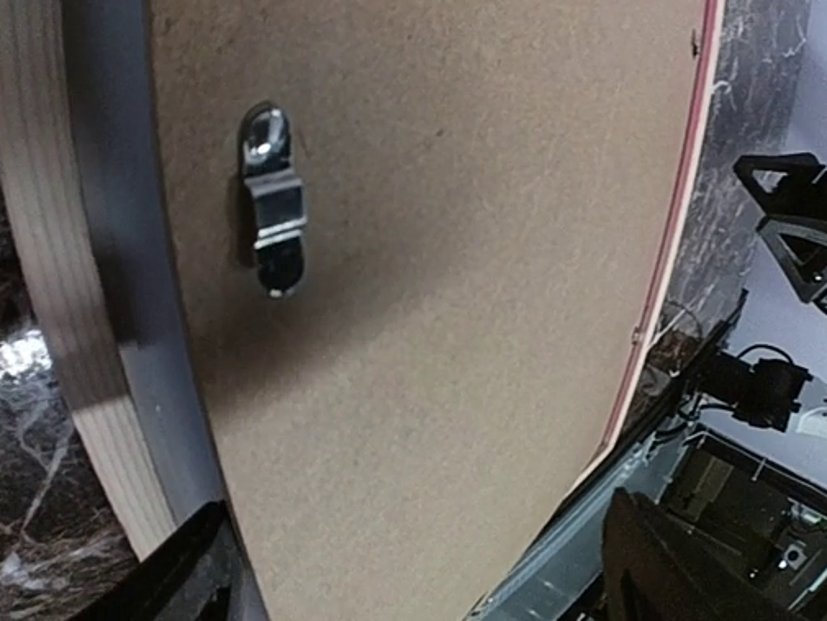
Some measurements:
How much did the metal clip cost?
Can't tell from the photo.

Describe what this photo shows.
A close, tilted view shows a flat panel with a shiny metal clip attached near one side, and dark gripper fingers at the bottom edge. A dark, marble-patterned surface shows on both sides of the panel. Some black equipment with cables and a metal frame can be seen at the right.

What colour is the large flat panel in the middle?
The panel is light brown.

Looking at this frame, how far are the fingertips from the point located at (444, 166)?
Approx. 3.6 inches

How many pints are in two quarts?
There are four pints in two quarts.

